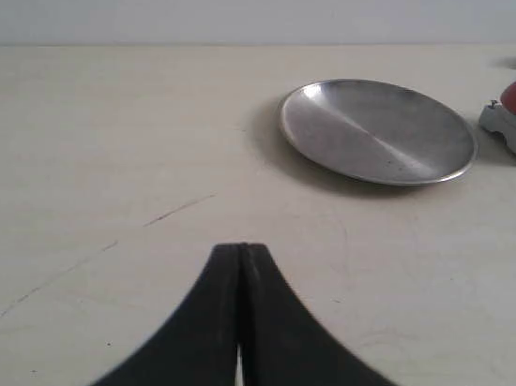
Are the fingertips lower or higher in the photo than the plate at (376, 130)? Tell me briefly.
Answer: In the photo, the fingertips appear lower than the plate at (376, 130).
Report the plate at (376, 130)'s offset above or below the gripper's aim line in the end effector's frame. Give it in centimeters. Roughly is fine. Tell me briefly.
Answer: It's 8 cm down in the gripper's frame.
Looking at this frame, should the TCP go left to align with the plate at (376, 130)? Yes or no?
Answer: No
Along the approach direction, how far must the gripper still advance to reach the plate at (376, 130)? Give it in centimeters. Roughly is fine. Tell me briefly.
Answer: Roughly 37 cm ahead of the tips.
